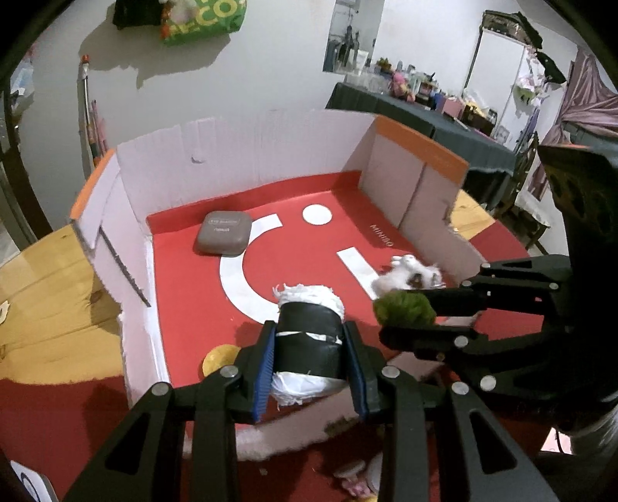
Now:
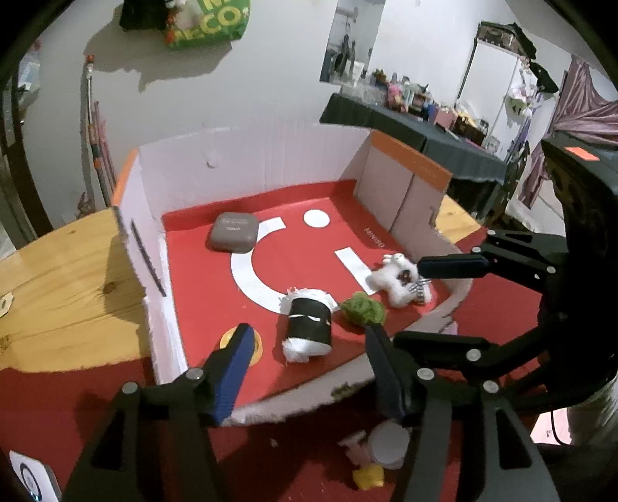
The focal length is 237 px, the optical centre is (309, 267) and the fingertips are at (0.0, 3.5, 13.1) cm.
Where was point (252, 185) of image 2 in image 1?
[243, 181]
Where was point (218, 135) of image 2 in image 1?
[202, 127]
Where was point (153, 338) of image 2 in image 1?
[126, 361]
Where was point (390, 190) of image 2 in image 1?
[399, 182]
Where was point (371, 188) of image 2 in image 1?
[378, 180]
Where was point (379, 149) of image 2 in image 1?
[386, 136]
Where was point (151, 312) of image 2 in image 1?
[125, 331]
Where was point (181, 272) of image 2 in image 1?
[167, 278]
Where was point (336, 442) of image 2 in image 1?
[332, 474]
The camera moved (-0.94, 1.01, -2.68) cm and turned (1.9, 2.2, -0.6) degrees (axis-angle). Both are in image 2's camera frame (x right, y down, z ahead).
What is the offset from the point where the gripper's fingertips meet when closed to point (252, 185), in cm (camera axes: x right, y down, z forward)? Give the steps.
In image 1: (243, 181)
Lens distortion: small
Without the rotation = (243, 181) rotated by (-1.9, -2.2, 0.6) degrees = (235, 188)
Shift in x = 235 - 252 = -17 px
Pixels from centre = 235 - 309 = -74 px
Depth = (focal length * move right - pixels from centre * move ahead) / shift = (237 * (-0.94) - (-74) * (-2.68)) / (-17) = (-222.78 - 198.32) / (-17) = -421.1 / (-17) = 24.8 cm
Right of the camera: about -6.4 cm
Down from the camera: about -9.1 cm
Offset = (right, down, depth) - fingertips = (-6.4, -9.1, 24.8) - (0.0, 3.5, 13.1) = (-6.4, -12.6, 11.7) cm
Would closing now pinch that exact spot? no
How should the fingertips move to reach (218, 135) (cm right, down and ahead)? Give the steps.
In image 1: (202, 127)
Lens distortion: too large to triangulate
Depth: about 18.5 cm
Right of the camera: about -8.5 cm
Down from the camera: about -12.3 cm
Offset = (right, down, depth) - fingertips = (-8.5, -12.3, 18.5) - (0.0, 3.5, 13.1) = (-8.5, -15.8, 5.4) cm
Would closing now pinch that exact spot? no
